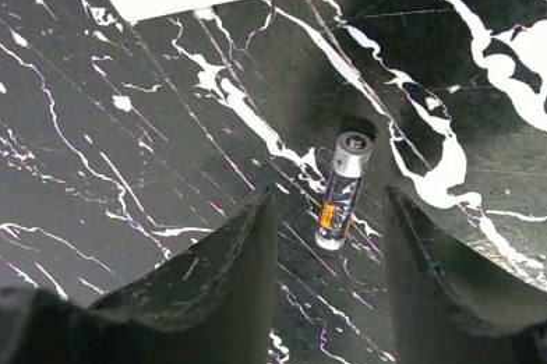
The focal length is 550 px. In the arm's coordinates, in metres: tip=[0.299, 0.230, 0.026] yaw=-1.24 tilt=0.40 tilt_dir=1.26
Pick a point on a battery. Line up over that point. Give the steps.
Battery: pixel (353, 151)
Going straight down, the gripper lands at: (340, 187)
Offset right in the image ~ 0.004 m
Offset up in the image ~ 0.014 m
Image right, in the arm's axes = (cos(yaw), sin(yaw)) = (cos(-1.24), sin(-1.24)) = (0.325, -0.946)
Image up, in the arm's axes = (-sin(yaw), cos(yaw)) = (0.946, 0.325)
Move = offset right * image right + offset up * image up = 0.004 * (0.325, -0.946) + 0.014 * (0.946, 0.325) = (0.015, 0.001) m
Target = tip + move = (0.299, 0.230) + (0.015, 0.001) = (0.314, 0.231) m
Distance to move = sqrt(0.015**2 + 0.001**2) = 0.015 m
Lined up already (within 0.02 m)? 0.015 < 0.02, so yes
